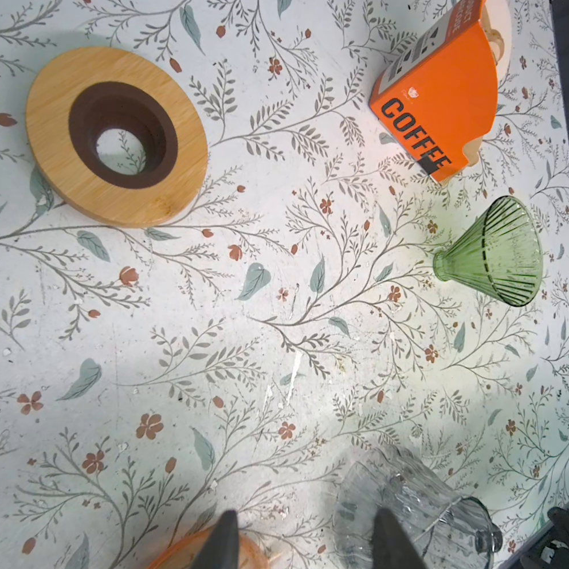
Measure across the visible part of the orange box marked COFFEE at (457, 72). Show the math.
True span ≈ 8.8 cm
Opposite edges: (422, 36), (496, 112)
Span in the image = √((496 − 422)² + (112 − 36)²) = 106 px
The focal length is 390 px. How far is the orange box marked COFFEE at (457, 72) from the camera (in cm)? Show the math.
Depth = focal length × true span ÷ span in the image = 390 × 8.8 ÷ 106 = 32.4 cm
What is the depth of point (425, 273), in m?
0.405
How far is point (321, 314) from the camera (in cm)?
33.3
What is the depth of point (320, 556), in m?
0.320
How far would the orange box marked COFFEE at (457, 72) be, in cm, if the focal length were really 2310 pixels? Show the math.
Depth = focal length × true span ÷ span in the image = 2310 × 8.8 ÷ 106 = 191.8 cm
